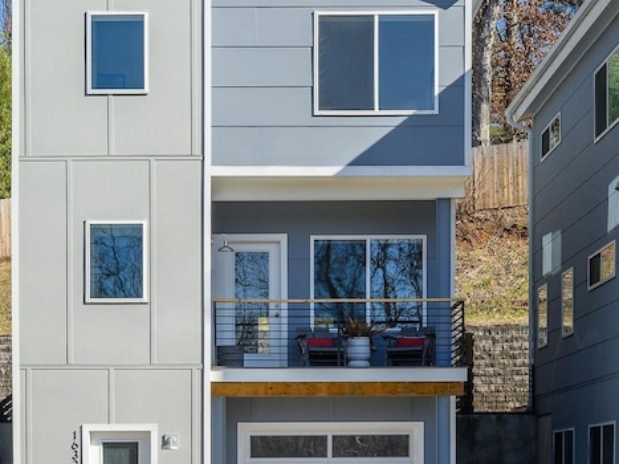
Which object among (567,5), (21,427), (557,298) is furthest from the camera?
(567,5)

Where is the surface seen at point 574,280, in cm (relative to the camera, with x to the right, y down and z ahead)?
(451, 83, 2387)

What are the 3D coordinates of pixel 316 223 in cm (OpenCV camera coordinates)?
(9, -12, 2035)

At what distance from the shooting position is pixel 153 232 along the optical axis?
18.7 meters

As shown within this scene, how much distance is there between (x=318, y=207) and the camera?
20346 mm

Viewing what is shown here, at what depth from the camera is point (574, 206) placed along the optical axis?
24.2 m

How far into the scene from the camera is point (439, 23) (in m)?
19.5

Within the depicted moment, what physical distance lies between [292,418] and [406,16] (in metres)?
5.87

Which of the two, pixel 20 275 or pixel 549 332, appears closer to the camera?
pixel 20 275

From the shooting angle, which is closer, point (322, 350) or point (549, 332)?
point (322, 350)

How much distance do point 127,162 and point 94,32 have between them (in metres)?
1.84

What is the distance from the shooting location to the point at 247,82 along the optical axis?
63.1ft

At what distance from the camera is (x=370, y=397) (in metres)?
19.7

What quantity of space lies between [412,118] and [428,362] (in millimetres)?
3377

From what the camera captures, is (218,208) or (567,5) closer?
(218,208)

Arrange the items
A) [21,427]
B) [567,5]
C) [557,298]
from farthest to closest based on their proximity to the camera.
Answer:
[567,5], [557,298], [21,427]

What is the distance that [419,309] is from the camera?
20023mm

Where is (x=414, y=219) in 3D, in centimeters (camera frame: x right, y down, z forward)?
(153, -18, 2046)

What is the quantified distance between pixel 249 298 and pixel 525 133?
21.5 meters

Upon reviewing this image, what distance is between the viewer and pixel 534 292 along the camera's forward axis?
27.1 meters

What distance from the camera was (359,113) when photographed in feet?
63.1

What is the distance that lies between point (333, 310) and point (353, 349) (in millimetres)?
1084

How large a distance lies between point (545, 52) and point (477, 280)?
8.86m
